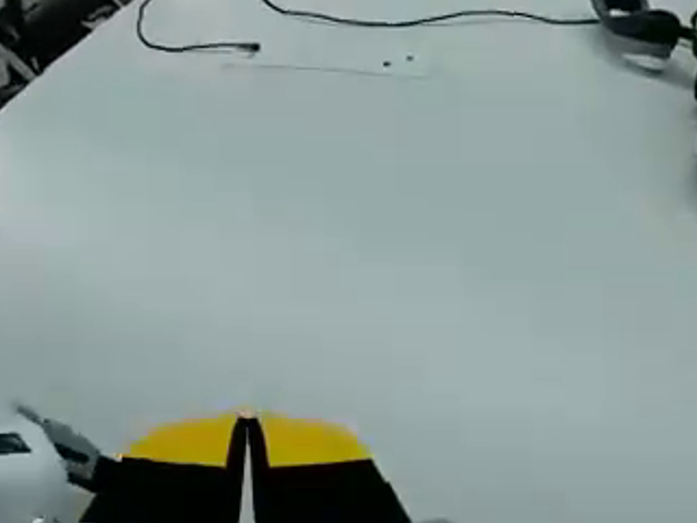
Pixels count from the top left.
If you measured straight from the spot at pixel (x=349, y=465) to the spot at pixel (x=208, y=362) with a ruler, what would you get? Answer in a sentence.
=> From the spot at pixel (x=349, y=465) to the spot at pixel (x=208, y=362) it is 26.3 centimetres.
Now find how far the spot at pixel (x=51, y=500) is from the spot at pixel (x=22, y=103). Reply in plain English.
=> Straight-line distance, the spot at pixel (x=22, y=103) to the spot at pixel (x=51, y=500): 79.8 centimetres.
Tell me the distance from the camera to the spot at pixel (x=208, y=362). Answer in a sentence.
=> The distance between the lens and the spot at pixel (x=208, y=362) is 32.7 centimetres.
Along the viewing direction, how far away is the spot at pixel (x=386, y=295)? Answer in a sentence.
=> The spot at pixel (x=386, y=295) lies at roughly 34.9 centimetres from the camera.
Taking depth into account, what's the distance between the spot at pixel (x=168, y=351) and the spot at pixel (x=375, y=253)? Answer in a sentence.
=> The spot at pixel (x=375, y=253) lies at a distance from the spot at pixel (x=168, y=351) of about 18.1 centimetres.
